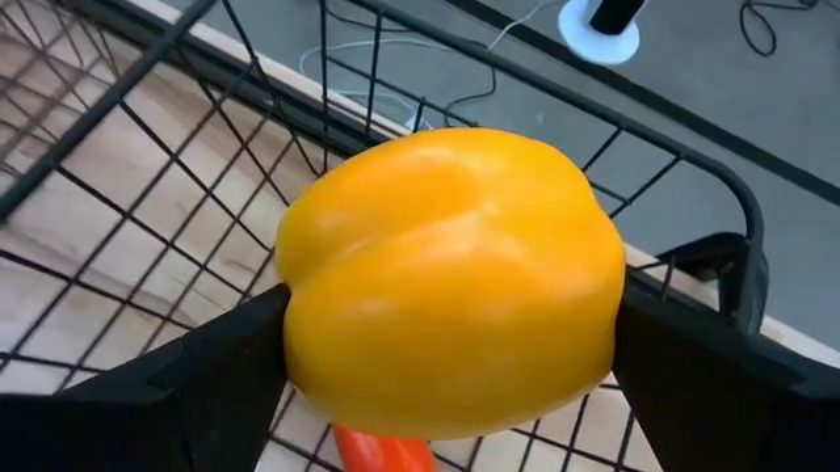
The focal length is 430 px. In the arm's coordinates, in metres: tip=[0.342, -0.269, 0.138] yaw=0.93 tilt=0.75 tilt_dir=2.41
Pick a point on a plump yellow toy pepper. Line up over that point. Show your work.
Plump yellow toy pepper: pixel (450, 249)
Spot straight below the gripper: (460, 306)
Offset right in the image ≈ -0.006 m
Offset up in the image ≈ 0.004 m
Image right, in the arm's axes = (cos(yaw), sin(yaw)) = (cos(0.93), sin(0.93)) = (0.598, 0.802)
Image up, in the arm's axes = (-sin(yaw), cos(yaw)) = (-0.802, 0.598)
Move = offset right × image right + offset up × image up = -0.006 × (0.598, 0.802) + 0.004 × (-0.802, 0.598) = (-0.007, -0.002) m
Goal = tip + move = (0.342, -0.269) + (-0.007, -0.002) = (0.335, -0.271) m
Length of the move = √((-0.007)² + (-0.002)²) = 0.007 m
Lined up before the move (within 0.02 m)? 0.007 < 0.02, so yes
